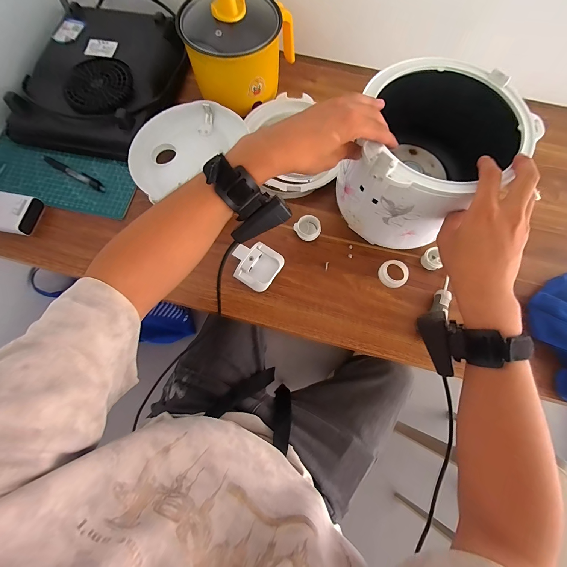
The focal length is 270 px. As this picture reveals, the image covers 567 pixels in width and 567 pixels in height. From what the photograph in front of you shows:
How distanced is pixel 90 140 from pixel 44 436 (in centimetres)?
52.4

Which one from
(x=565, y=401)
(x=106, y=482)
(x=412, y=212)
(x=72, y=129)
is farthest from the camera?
(x=72, y=129)

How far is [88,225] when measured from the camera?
49.5cm

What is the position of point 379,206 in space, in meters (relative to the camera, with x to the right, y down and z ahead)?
(0.127, -0.101, 0.353)

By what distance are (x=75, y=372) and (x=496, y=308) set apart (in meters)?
0.37

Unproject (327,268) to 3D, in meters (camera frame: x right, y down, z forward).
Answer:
(0.073, -0.025, 0.445)

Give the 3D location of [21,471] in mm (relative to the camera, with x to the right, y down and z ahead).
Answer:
(-167, 120, 170)

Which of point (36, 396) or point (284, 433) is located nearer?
point (36, 396)

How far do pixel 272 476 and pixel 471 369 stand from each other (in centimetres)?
29.3

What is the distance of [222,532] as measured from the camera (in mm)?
253

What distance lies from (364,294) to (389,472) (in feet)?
3.04

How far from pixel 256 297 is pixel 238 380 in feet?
0.72

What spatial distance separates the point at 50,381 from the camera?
0.632 ft

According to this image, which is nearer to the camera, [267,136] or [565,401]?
[267,136]

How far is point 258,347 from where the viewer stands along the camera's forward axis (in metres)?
0.61

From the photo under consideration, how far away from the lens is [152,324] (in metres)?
0.95

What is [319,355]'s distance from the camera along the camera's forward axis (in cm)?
104.3

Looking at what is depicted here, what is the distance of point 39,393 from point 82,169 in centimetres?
46.7

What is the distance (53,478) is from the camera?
0.589 feet

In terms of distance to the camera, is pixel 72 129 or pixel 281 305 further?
pixel 72 129

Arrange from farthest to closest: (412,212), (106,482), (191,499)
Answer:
(412,212) > (191,499) > (106,482)

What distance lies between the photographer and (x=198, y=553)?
0.718 feet

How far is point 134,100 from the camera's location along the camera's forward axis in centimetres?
47.9
